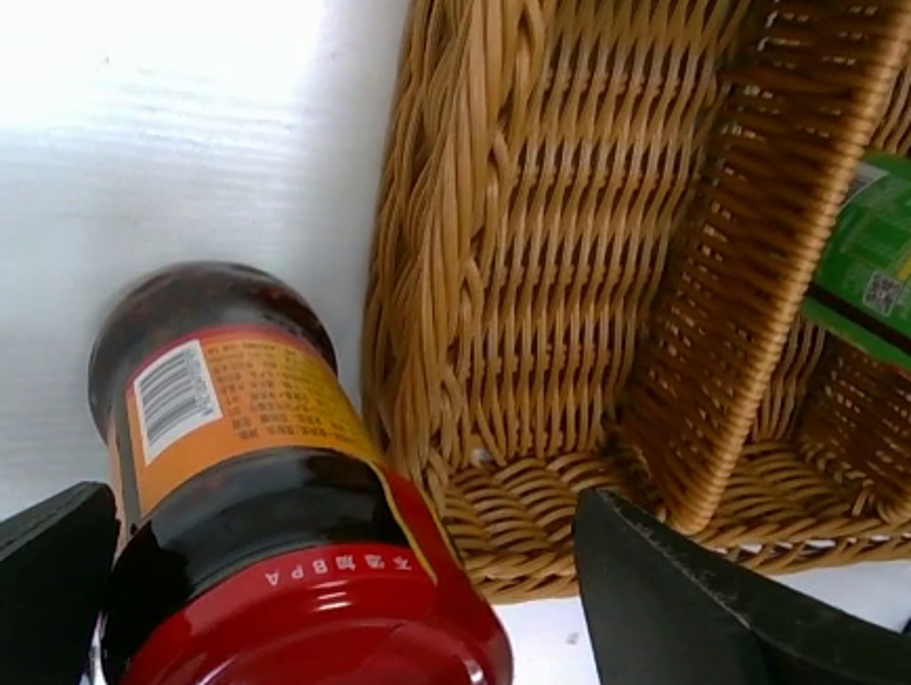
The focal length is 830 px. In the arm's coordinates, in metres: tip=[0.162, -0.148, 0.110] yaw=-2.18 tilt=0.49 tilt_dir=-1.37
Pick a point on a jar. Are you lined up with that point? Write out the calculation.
Jar: at (265, 532)
Spot straight below the gripper: (340, 506)
Offset right in the image ≈ -0.018 m
Offset up in the image ≈ 0.013 m (measured parallel to the ground, though from here the point appears below the landing spot)
Image right, in the arm's axes = (cos(yaw), sin(yaw)) = (cos(-2.18), sin(-2.18)) = (-0.572, -0.820)
Image up, in the arm's axes = (-sin(yaw), cos(yaw)) = (0.820, -0.572)
Move = offset right × image right + offset up × image up = -0.018 × (-0.572, -0.820) + 0.013 × (0.820, -0.572) = (0.021, 0.007) m
New position = tip + move = (0.162, -0.148) + (0.021, 0.007) = (0.183, -0.141) m
Length of the move = √(0.021² + 0.007²) = 0.022 m
Lined up (within 0.02 m)? 0.022 ≥ 0.02, so no
